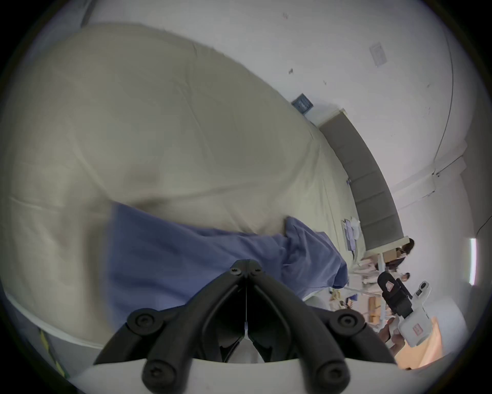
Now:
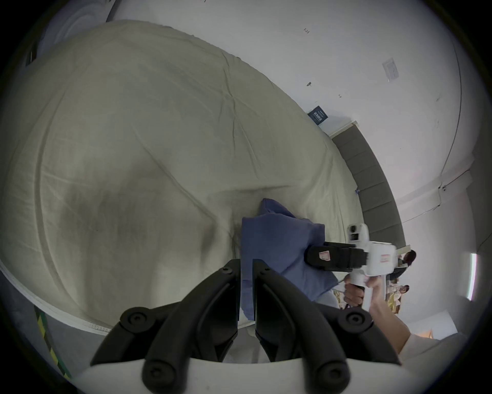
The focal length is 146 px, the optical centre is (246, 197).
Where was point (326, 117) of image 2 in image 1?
[311, 105]
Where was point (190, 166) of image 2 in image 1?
[124, 174]
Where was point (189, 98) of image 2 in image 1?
[136, 97]
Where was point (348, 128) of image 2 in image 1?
[335, 116]
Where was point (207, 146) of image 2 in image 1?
[147, 148]
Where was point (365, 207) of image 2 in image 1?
[358, 198]
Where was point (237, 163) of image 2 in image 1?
[184, 162]
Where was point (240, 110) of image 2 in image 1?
[200, 101]
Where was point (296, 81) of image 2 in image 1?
[277, 70]
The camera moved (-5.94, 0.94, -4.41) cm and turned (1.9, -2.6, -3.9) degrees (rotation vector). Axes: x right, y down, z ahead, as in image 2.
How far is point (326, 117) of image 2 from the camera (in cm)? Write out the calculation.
Match in image 1: (311, 105)
Lens distortion: too large to triangulate
Estimated depth ≈ 109.1 cm
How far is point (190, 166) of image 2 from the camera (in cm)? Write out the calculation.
Match in image 1: (124, 174)
Lens distortion: too large to triangulate
Estimated depth ≈ 18.0 cm
